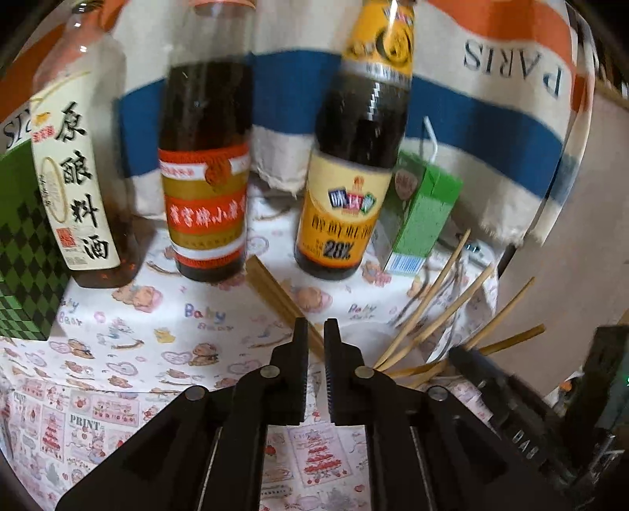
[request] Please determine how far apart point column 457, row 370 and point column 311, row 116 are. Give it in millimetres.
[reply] 210 mm
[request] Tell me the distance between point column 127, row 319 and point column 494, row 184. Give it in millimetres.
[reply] 322 mm
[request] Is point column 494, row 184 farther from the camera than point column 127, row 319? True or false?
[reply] true
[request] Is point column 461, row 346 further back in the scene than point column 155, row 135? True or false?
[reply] true
